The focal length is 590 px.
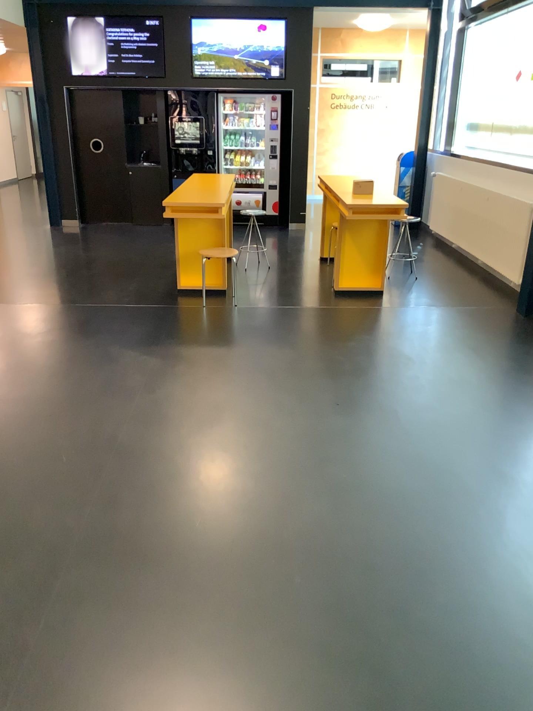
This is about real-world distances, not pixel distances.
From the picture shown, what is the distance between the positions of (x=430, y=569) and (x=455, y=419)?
1.25 meters

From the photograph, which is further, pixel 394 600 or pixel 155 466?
pixel 155 466

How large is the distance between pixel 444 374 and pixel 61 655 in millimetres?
2810

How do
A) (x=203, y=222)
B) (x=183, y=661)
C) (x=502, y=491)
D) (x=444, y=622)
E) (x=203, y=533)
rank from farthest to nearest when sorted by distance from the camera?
(x=203, y=222) > (x=502, y=491) > (x=203, y=533) > (x=444, y=622) > (x=183, y=661)

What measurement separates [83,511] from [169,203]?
310cm

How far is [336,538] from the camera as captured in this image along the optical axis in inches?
92.0

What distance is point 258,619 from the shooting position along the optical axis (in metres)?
1.96

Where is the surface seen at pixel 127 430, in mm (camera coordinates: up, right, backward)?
(-437, -727, -3117)

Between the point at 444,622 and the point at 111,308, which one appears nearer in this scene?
the point at 444,622

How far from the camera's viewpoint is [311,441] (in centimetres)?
305

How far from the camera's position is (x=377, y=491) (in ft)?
8.65

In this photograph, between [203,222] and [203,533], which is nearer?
[203,533]

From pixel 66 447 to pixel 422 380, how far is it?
2165mm

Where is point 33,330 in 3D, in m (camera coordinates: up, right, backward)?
(0.13, -1.76, -4.48)

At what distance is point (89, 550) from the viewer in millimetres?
2260

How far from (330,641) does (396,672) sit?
22cm

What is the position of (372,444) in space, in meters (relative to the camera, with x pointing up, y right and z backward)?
(-0.49, 0.54, -3.02)

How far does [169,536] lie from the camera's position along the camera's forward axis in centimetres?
235

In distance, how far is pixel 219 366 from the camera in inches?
155

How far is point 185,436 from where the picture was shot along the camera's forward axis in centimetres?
308

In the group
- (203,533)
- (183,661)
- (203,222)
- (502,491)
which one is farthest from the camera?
(203,222)

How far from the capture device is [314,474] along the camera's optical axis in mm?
2762

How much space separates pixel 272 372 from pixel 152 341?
1001 millimetres
